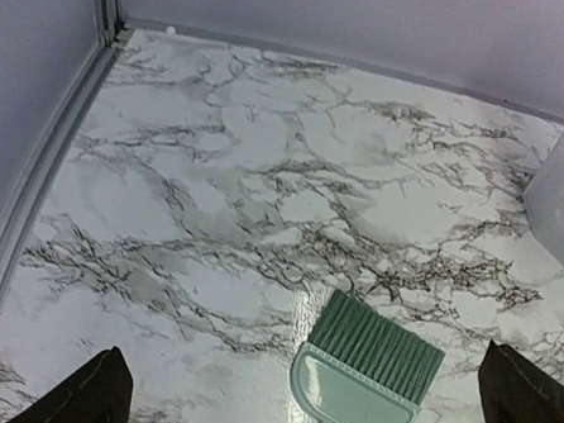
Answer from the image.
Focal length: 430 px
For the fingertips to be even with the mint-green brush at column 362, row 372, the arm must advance 7 in.
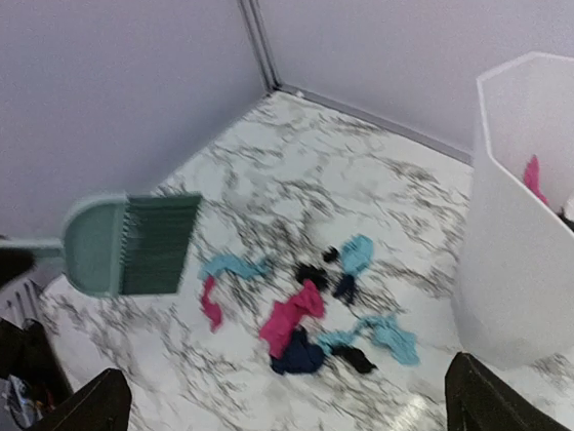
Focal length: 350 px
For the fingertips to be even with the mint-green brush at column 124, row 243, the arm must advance 7 in.
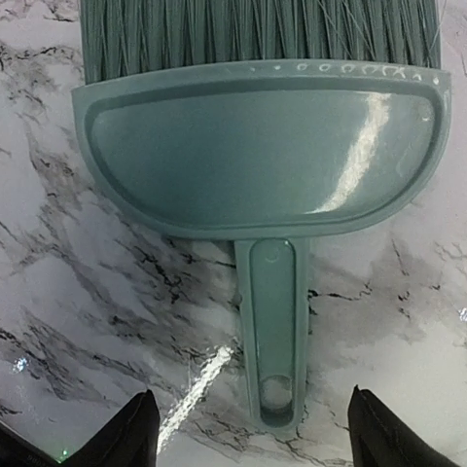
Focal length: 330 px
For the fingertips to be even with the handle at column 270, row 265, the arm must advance 1 in.
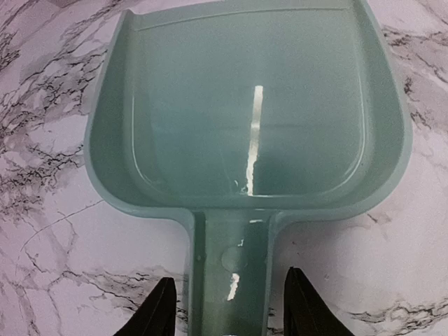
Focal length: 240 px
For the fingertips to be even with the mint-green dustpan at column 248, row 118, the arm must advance 2 in.
